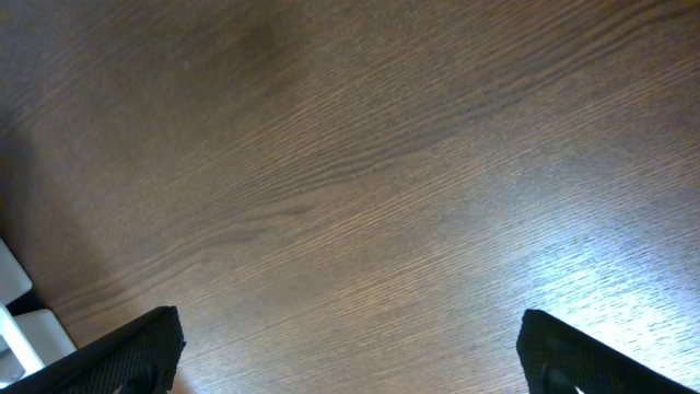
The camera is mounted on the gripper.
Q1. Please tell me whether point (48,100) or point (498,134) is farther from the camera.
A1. point (48,100)

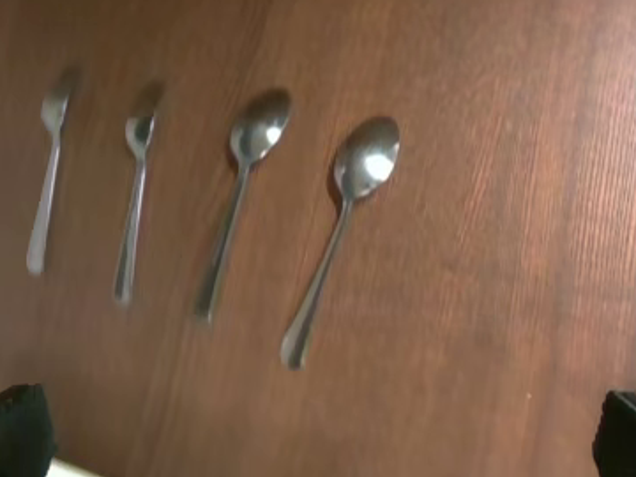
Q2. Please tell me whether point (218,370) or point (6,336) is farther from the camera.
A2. point (6,336)

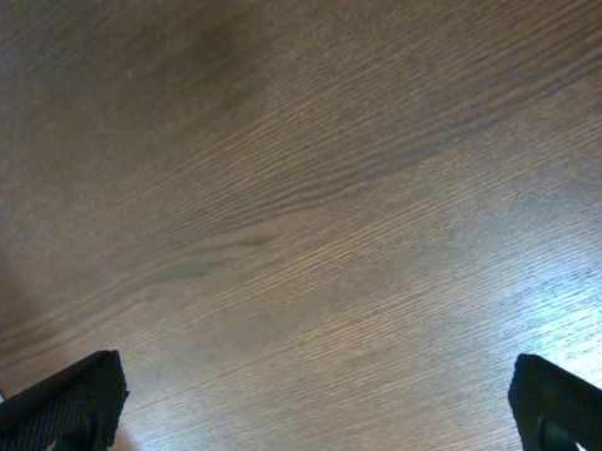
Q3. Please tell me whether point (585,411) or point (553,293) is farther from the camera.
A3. point (553,293)

